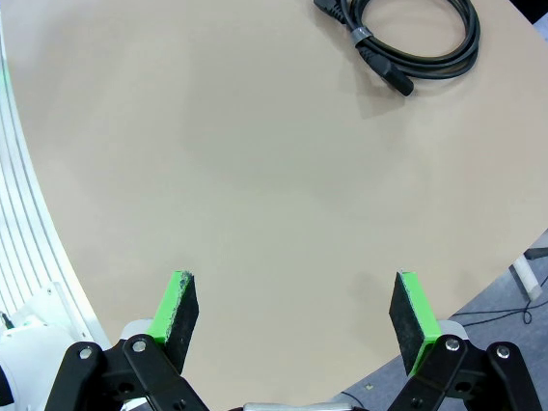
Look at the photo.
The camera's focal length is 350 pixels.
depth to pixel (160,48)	351 mm
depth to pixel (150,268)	318 mm
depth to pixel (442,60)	295 mm
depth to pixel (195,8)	353 mm
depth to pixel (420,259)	287 mm
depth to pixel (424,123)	301 mm
